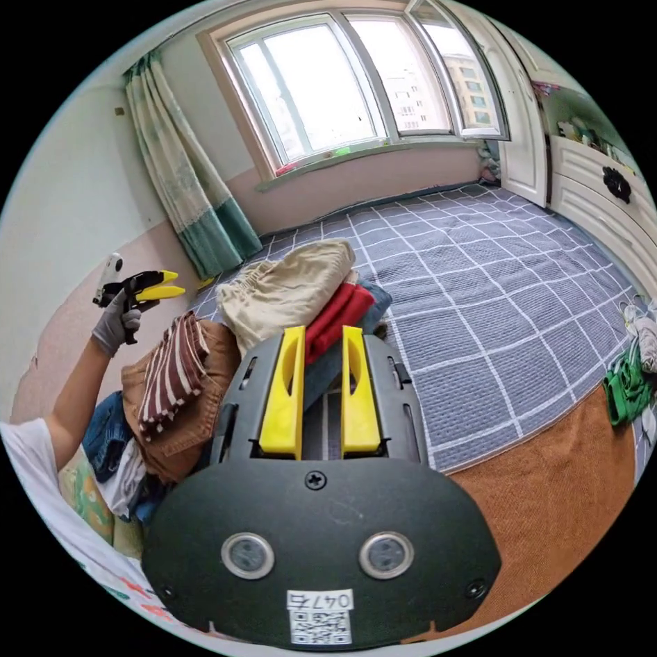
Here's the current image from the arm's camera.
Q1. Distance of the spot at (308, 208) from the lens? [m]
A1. Approximately 1.213 metres

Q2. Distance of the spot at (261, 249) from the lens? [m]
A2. Approximately 1.232 metres

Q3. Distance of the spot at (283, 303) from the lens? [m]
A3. Approximately 0.338 metres

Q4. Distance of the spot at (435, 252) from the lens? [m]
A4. Approximately 0.651 metres

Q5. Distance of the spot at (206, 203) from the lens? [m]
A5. Approximately 0.928 metres

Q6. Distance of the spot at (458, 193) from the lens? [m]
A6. Approximately 1.019 metres

